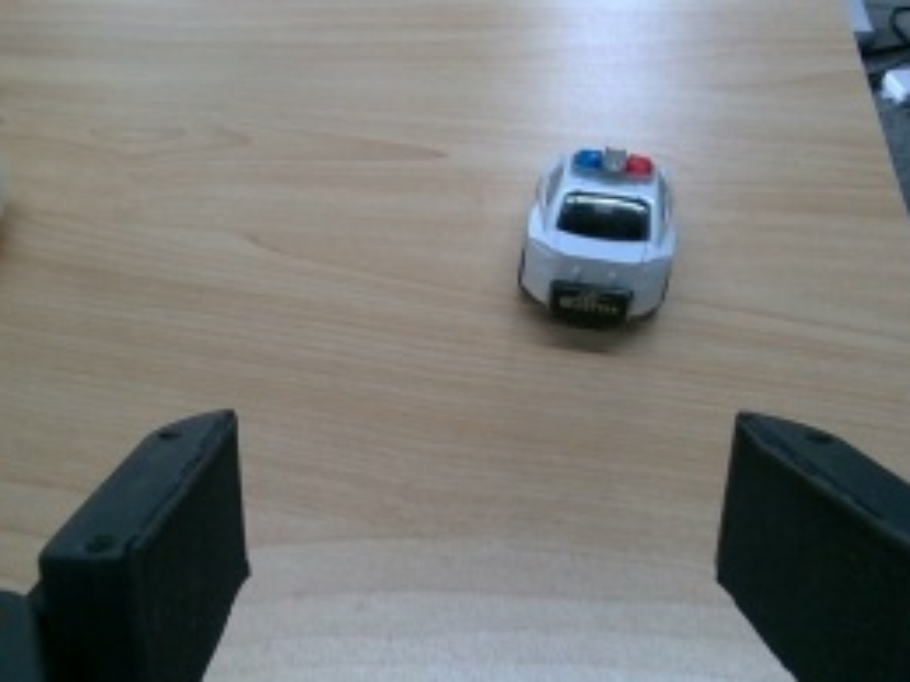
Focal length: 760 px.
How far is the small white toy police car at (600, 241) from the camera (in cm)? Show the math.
Real size ≈ 4.6 cm
Endpoints: (585, 324), (617, 152)
Apparent size = √((617 − 585)² + (324 − 152)²) = 175 px
Depth = focal length × real size ÷ apparent size = 760 × 4.6 ÷ 175 = 20.0 cm
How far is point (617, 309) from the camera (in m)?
0.203
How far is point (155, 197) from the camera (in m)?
0.260
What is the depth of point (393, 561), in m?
0.179
